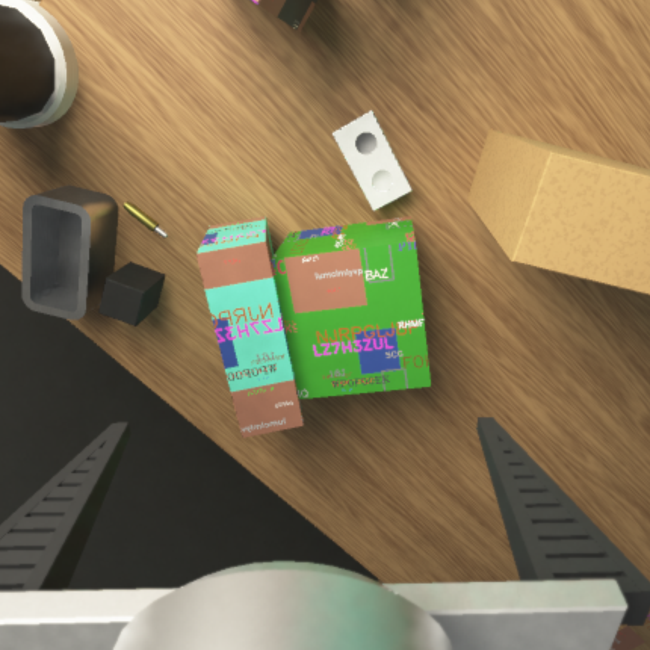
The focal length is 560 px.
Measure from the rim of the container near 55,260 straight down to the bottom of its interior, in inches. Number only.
1.5
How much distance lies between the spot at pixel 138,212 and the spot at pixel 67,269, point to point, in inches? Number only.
3.3
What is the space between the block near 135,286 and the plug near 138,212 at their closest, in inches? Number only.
1.2
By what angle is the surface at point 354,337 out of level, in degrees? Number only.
0
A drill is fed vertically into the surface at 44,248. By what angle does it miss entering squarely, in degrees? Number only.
90
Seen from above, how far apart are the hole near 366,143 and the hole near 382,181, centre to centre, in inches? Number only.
1.2
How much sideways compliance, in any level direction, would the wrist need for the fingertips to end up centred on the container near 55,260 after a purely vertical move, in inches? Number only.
9.1
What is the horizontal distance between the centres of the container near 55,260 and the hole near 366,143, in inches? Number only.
9.8
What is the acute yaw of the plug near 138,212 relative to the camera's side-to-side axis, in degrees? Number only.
39
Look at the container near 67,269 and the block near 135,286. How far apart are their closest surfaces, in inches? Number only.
0.4
